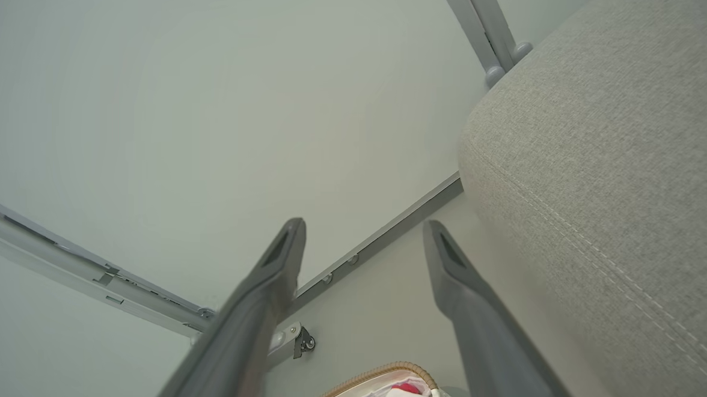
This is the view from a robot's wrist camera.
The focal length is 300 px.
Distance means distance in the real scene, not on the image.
The segment joining pixel (177, 320) and pixel (187, 277) has a length of 11.2 centimetres.
Pixel (449, 44) and pixel (70, 238) are 93.0 centimetres apart.
The distance from the camera to pixel (386, 183) is 70.0 centimetres.
Pixel (449, 44) has a depth from the camera of 56.1 centimetres.
Along the camera's viewing axis, pixel (70, 238) is 65.5 centimetres out.
Pixel (177, 320) appears at a camera distance of 75.1 centimetres.
